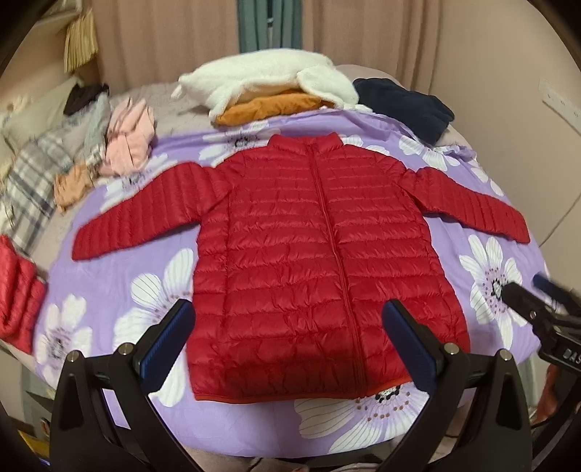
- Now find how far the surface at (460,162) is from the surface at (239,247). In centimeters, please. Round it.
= 73
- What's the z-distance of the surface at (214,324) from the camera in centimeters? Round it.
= 25
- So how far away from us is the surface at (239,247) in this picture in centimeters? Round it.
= 34
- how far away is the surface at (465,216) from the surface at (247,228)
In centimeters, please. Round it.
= 47
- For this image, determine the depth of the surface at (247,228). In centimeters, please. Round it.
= 36
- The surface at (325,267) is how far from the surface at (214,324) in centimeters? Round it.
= 16
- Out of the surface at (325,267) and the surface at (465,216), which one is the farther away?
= surface at (465,216)
